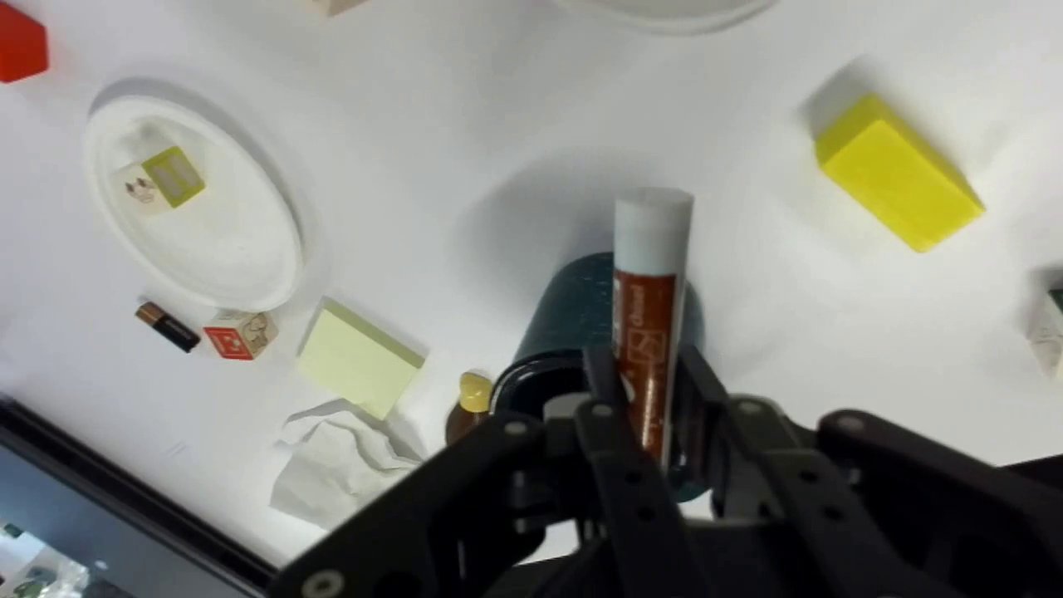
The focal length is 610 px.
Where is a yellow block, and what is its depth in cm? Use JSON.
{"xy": [902, 178], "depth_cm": 24.1}
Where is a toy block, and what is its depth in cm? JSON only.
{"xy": [173, 178], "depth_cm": 36.5}
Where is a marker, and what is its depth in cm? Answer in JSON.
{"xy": [648, 324], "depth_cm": 14.8}
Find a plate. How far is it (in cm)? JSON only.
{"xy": [240, 242], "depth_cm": 40.6}
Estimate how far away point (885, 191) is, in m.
0.246
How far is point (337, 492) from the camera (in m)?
0.528
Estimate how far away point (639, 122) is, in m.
0.284
